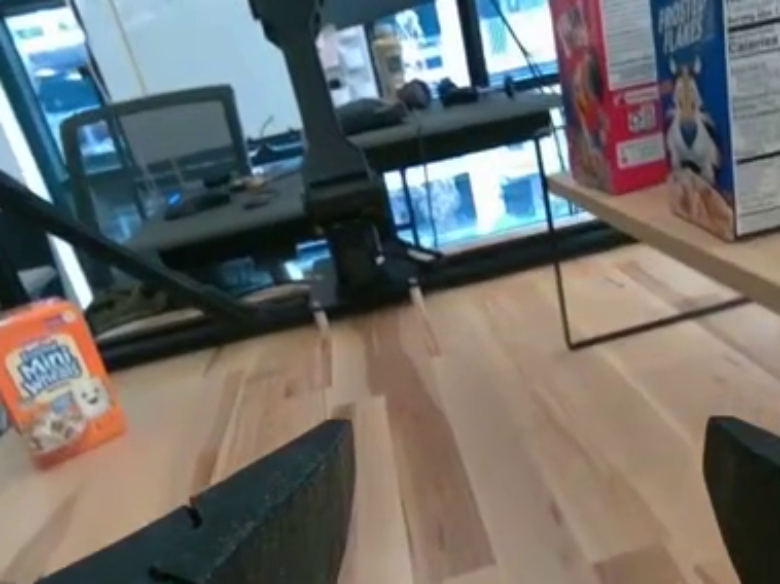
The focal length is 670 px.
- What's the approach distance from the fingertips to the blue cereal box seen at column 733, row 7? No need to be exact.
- 18cm
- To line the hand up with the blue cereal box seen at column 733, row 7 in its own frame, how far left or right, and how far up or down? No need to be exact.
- right 9cm and up 8cm
